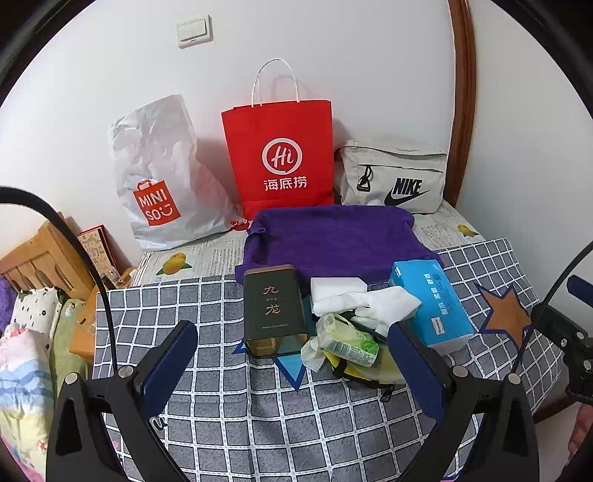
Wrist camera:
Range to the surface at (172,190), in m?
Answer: 0.377
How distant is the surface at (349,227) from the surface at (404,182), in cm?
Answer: 18.8
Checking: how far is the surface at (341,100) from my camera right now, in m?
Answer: 0.495
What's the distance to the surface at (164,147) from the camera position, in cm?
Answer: 33.2
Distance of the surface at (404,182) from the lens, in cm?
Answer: 48.9
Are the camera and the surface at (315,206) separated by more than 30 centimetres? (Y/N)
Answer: Y
